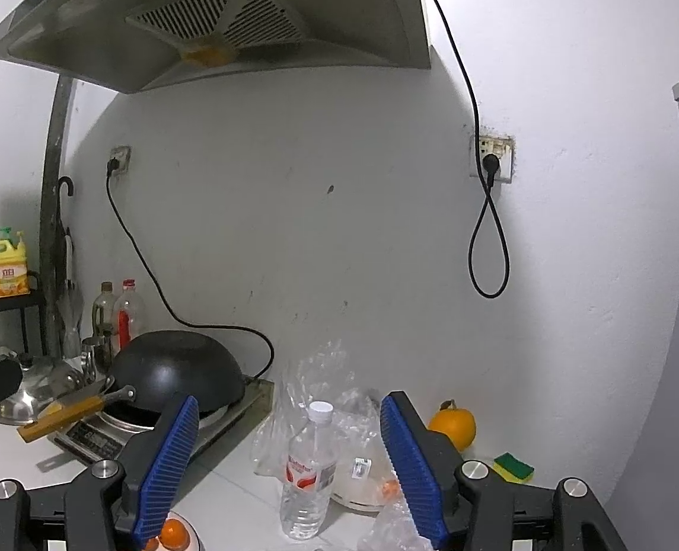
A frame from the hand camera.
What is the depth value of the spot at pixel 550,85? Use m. Maybe 0.618 meters.
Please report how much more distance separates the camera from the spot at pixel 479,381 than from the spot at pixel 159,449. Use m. Around 0.640 meters deeper.
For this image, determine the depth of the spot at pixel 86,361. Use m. 0.765 meters from the camera.
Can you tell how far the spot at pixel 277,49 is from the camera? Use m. It's 0.744 meters away.
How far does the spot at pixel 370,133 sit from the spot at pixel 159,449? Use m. It comes to 0.758 meters.
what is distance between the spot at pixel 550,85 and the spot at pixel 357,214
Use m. Roughly 0.536 meters in a straight line.
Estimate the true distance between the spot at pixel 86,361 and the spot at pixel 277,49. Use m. Somewhere around 0.925 meters.
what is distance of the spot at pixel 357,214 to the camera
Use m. 0.760 meters.
